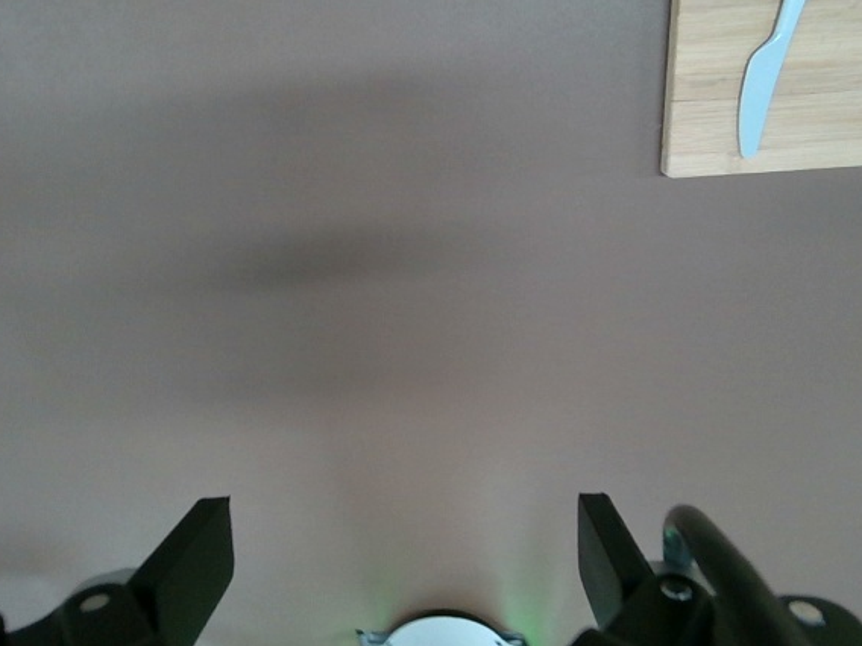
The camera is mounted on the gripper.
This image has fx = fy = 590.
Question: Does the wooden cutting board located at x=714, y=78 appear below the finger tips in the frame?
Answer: no

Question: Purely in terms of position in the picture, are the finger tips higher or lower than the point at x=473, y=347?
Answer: lower

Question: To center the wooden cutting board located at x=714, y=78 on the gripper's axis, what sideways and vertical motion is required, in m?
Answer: right 0.200 m; up 0.177 m

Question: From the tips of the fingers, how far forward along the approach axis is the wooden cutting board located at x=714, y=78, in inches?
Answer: about 10.2 in

